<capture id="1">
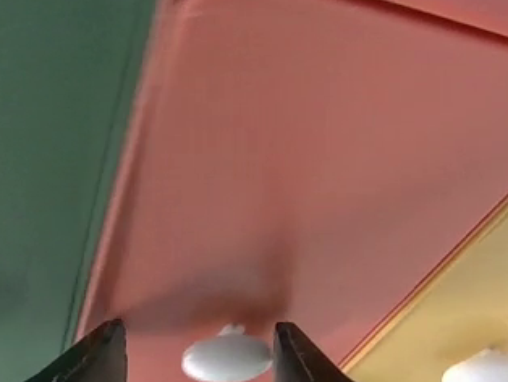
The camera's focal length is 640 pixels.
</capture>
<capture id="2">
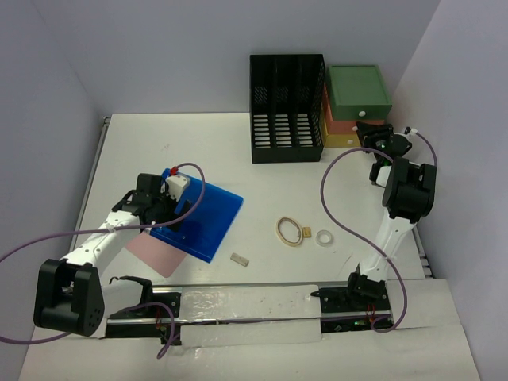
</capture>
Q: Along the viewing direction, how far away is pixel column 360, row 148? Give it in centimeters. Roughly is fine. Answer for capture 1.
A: 11 centimetres
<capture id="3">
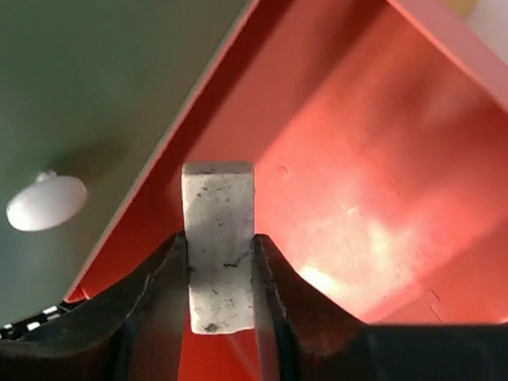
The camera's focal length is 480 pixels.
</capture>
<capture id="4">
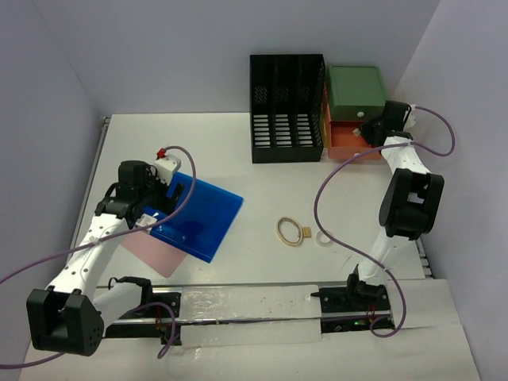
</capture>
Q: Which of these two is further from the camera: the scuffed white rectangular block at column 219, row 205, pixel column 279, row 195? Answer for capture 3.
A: pixel column 279, row 195
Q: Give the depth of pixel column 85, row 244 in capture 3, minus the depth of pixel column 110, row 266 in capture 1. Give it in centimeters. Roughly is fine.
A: 5 centimetres
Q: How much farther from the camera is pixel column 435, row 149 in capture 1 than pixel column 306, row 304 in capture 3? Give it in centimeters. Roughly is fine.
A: 2 centimetres
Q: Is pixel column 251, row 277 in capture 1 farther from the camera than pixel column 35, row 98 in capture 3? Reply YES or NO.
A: YES
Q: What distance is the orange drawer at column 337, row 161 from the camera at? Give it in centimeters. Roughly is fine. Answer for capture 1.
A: 11 centimetres
